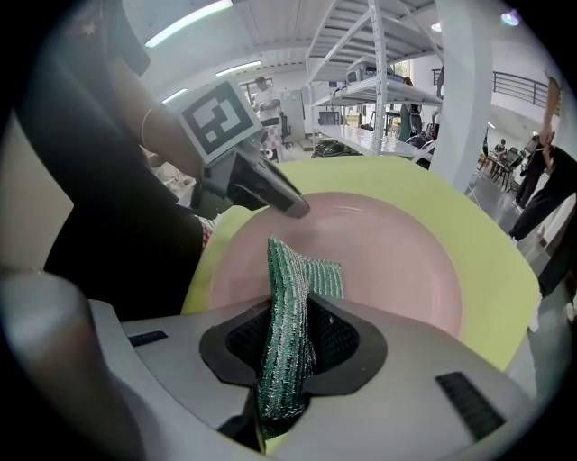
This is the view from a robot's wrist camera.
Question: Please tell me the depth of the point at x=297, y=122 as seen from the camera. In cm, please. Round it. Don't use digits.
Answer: four hundred seven centimetres

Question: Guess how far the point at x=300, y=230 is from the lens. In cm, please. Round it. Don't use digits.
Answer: nineteen centimetres

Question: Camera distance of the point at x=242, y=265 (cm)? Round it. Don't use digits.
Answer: fourteen centimetres

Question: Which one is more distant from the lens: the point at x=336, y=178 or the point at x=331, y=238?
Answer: the point at x=336, y=178

